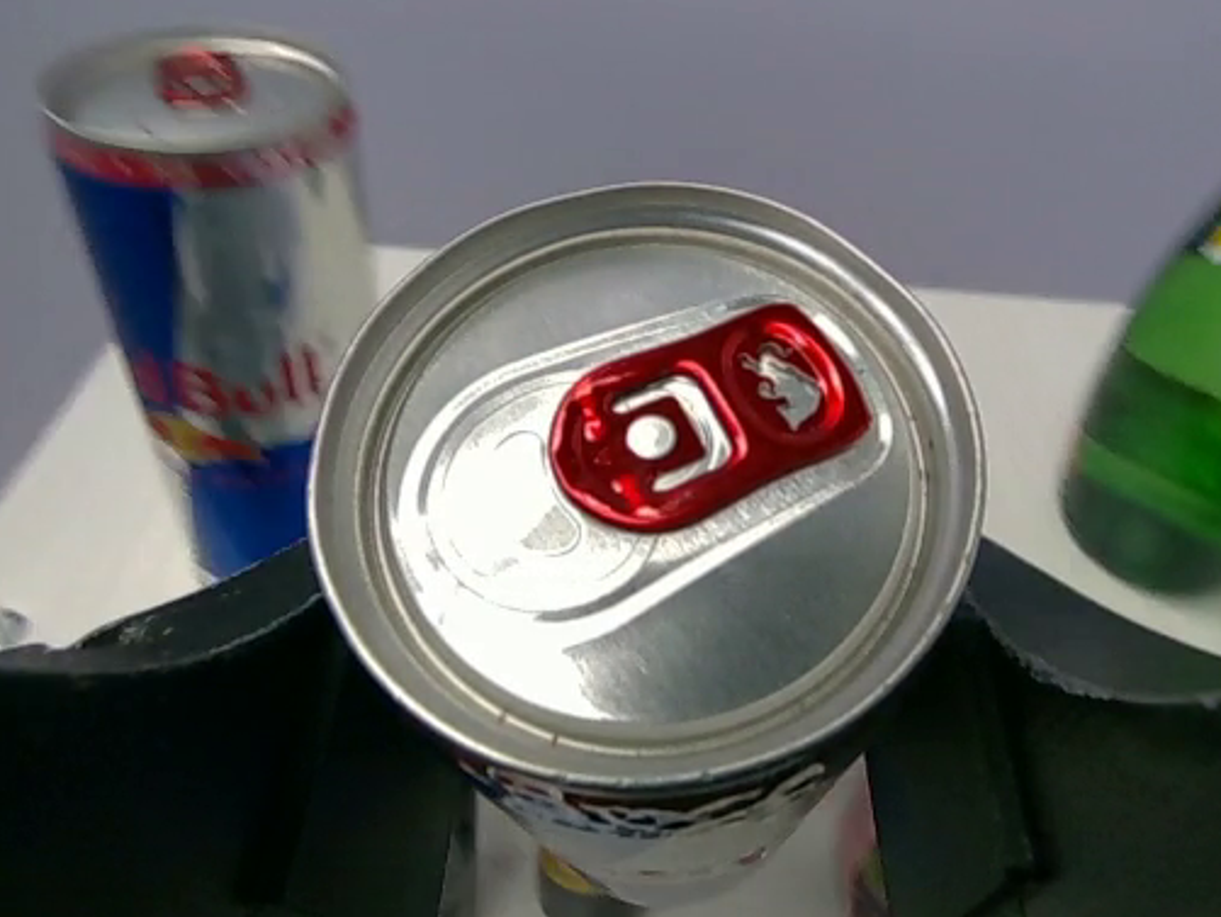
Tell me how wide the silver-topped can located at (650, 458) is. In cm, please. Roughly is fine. About 6 cm.
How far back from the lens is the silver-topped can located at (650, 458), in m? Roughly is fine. It's roughly 0.08 m from the lens.
